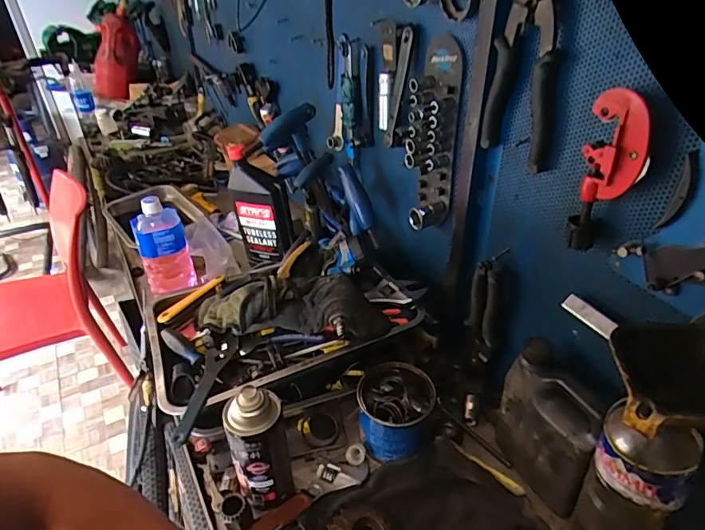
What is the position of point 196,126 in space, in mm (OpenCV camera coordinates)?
(-488, -433, 1532)

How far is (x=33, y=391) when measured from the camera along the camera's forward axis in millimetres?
1844

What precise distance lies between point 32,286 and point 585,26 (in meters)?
1.87

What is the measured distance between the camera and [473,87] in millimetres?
561

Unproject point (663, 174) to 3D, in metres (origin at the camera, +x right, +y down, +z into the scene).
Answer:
(0.265, -0.077, 0.417)

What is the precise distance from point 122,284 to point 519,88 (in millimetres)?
2307

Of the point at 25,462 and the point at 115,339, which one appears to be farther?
the point at 115,339

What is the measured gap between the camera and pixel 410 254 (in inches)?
30.98

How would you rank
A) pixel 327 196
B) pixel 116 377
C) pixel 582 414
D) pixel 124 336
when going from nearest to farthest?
pixel 582 414 → pixel 327 196 → pixel 116 377 → pixel 124 336

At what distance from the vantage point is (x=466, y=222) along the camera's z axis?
661 millimetres

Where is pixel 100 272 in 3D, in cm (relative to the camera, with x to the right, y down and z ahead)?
(-125.5, 3.8, 243.2)

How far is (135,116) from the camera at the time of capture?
166.7cm

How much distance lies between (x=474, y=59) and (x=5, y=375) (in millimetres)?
2128

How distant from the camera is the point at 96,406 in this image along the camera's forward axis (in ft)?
5.96

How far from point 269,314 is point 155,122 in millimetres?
1216

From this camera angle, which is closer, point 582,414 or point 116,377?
point 582,414

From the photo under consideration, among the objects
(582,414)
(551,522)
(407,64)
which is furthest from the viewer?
(407,64)

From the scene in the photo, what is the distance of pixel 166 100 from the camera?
1683 millimetres

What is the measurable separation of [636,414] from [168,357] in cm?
59.4

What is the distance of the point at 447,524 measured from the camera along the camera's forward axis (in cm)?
58.8

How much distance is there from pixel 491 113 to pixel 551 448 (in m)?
0.38

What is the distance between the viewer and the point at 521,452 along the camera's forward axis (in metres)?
0.60
